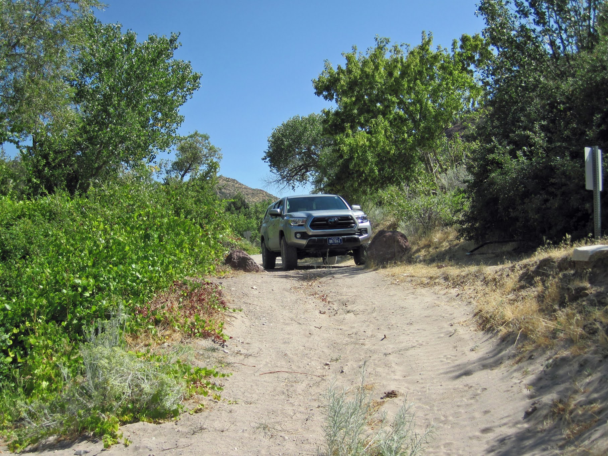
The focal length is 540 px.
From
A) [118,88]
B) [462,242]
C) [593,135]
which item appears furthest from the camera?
[118,88]

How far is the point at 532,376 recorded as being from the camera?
4525 millimetres

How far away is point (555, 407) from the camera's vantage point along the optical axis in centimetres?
383

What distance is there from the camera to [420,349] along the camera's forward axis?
614cm

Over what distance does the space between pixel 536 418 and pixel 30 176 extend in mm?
16970

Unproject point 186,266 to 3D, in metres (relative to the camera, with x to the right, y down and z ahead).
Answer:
(-1.63, 0.53, 7.41)

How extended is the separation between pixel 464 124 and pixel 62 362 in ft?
61.0

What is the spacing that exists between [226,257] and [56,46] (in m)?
8.98

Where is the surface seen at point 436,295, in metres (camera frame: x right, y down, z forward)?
(2.06, 1.05, 8.39)

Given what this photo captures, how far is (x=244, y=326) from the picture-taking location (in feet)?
24.1

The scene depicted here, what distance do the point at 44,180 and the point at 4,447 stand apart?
15954mm

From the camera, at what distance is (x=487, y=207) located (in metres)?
11.7

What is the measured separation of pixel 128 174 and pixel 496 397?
62.7ft

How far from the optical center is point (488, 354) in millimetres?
5435

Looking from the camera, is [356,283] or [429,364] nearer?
[429,364]

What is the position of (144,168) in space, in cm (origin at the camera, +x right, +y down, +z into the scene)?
(-486, -180, 1625)

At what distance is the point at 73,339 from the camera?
5.49 m

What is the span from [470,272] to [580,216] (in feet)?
7.37

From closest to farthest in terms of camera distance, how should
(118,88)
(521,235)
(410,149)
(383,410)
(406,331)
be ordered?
(383,410), (406,331), (521,235), (118,88), (410,149)

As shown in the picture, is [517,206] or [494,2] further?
[494,2]

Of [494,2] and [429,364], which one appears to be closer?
[429,364]

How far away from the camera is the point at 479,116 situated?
18055 millimetres

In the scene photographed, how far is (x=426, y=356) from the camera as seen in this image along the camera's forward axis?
19.3 feet
